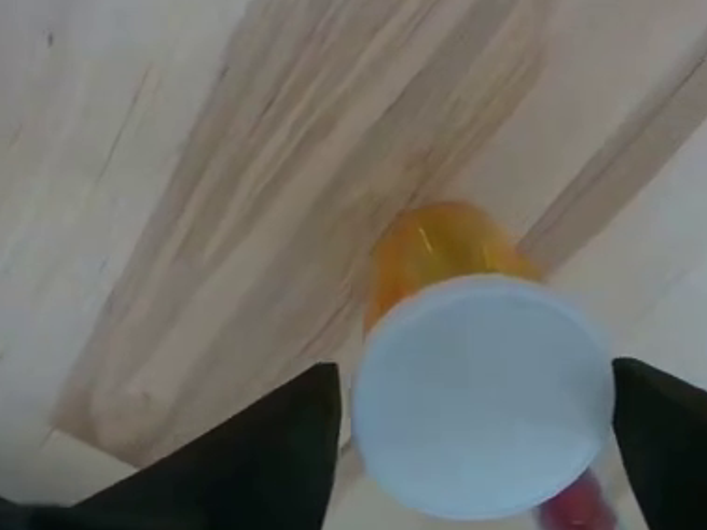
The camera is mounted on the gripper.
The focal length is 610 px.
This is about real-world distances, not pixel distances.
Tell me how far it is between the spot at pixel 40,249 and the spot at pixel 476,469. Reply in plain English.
About 122 millimetres apart.
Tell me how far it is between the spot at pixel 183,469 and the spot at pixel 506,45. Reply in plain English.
About 118 millimetres apart.
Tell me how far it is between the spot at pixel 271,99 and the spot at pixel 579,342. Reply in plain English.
About 91 millimetres apart.
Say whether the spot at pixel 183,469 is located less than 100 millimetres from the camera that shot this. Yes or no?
yes
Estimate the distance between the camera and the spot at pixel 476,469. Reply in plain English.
Roughly 107 millimetres.
